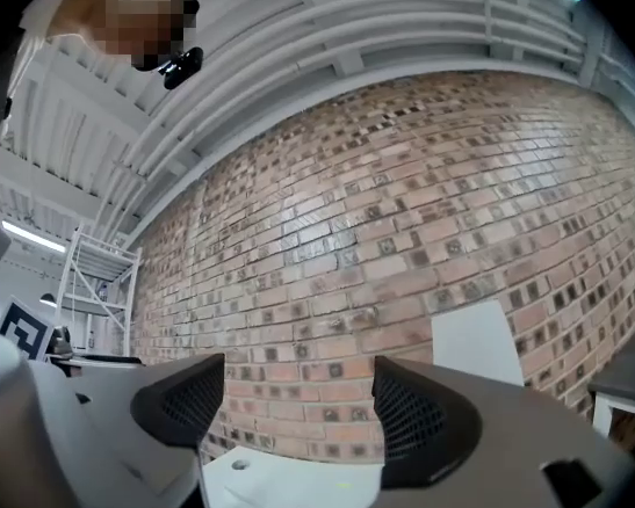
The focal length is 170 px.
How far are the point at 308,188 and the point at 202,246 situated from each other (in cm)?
61.7

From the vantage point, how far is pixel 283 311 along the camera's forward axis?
0.524 meters

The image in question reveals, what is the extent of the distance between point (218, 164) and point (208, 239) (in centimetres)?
66.9

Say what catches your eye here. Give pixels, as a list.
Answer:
- table (322,490)

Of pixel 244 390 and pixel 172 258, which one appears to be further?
pixel 172 258

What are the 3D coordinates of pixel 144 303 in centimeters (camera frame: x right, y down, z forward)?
(-126.8, 34.2, 90.3)

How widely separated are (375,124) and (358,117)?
117 millimetres

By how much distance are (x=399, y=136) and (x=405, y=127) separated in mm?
72

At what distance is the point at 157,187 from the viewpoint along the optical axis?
152.3 cm

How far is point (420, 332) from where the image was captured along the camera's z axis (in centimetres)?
38.0

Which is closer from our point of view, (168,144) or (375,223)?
(375,223)

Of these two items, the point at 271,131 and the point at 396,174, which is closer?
the point at 396,174

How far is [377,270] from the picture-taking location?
0.474 metres

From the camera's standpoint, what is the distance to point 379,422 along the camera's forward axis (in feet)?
1.055

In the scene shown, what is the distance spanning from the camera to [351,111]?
781mm

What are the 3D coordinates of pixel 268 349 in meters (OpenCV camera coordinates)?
(-0.151, 0.303, 0.491)

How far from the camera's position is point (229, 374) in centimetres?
50.1

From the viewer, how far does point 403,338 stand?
389 millimetres
